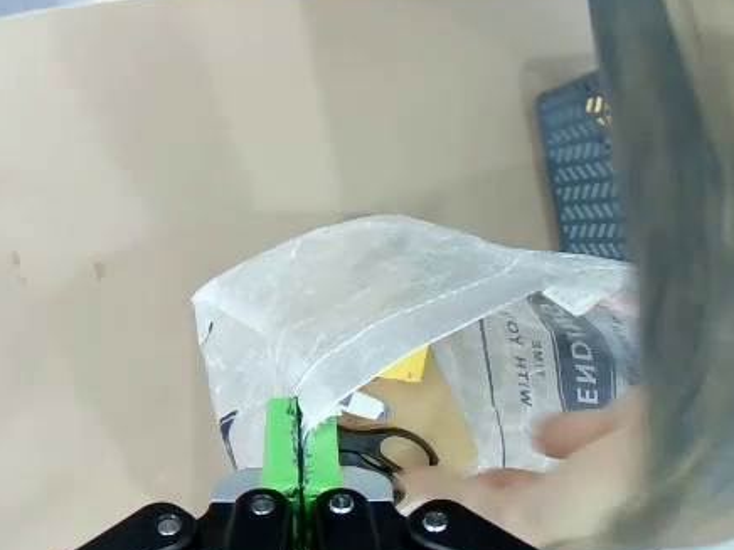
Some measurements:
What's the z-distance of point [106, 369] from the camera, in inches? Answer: Roughly 15.3in.
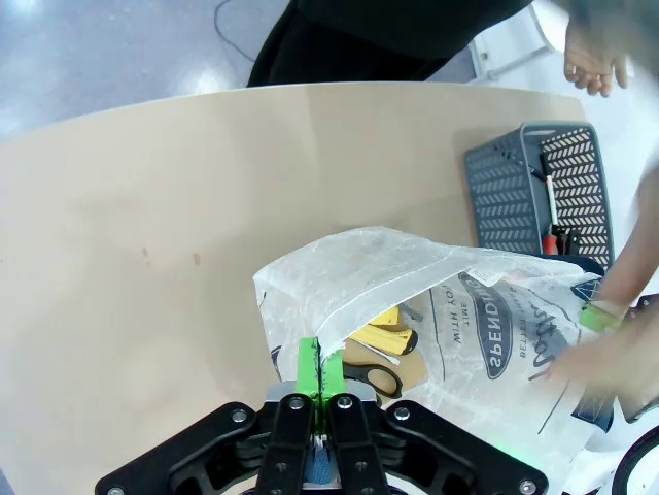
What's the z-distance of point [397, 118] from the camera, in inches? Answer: Roughly 19.3in.
